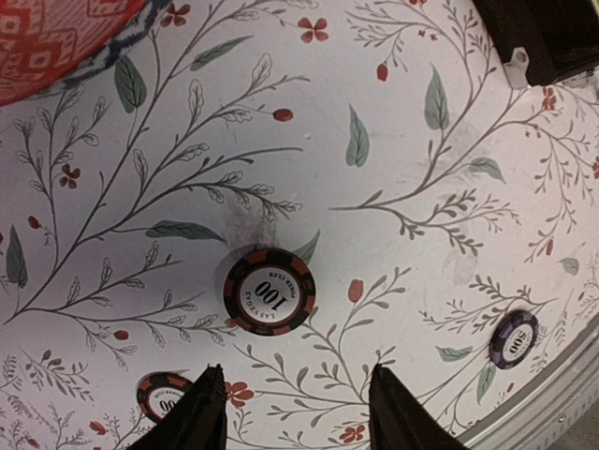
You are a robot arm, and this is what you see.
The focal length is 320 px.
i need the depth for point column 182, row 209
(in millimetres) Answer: approximately 129mm
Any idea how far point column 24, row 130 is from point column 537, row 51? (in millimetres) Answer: approximately 250mm
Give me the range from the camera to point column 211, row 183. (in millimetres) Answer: approximately 129mm
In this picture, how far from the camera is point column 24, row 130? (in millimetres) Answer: approximately 113mm
